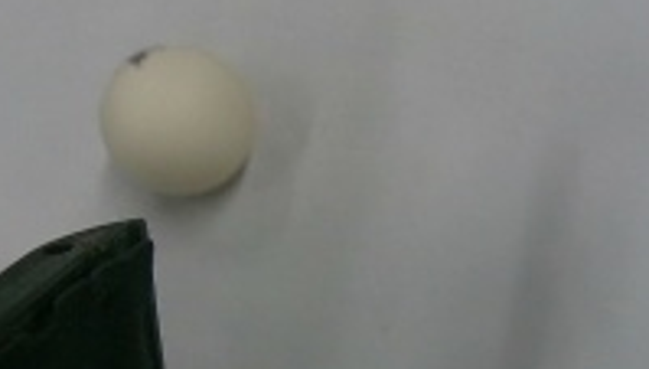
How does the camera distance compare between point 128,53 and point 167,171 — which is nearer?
point 167,171

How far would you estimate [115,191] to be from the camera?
22.4 cm

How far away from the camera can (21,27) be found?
0.246m

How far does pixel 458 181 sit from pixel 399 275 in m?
0.033

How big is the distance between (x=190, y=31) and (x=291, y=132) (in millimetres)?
48

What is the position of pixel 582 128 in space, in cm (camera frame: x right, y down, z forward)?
(7.7, -1.7, 20.3)

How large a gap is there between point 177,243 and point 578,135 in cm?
12.2

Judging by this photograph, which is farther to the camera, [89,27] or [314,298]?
[89,27]

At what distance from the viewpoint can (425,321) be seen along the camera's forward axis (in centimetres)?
19.7

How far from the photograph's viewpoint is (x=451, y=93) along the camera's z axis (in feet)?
0.699

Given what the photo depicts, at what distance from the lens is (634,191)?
0.195 metres

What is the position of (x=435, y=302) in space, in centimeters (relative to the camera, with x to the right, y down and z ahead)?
(3.2, 3.3, 19.7)

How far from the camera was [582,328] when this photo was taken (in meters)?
0.188

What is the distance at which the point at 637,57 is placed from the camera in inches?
8.08

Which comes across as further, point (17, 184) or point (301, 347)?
point (17, 184)

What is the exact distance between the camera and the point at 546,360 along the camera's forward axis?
0.187 m

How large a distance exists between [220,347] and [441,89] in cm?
9.9

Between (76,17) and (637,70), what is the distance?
0.580ft

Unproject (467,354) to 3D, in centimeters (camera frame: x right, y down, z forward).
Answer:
(4.0, 4.7, 19.2)

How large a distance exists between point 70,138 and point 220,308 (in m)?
0.072

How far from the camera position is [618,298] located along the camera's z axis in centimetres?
18.8
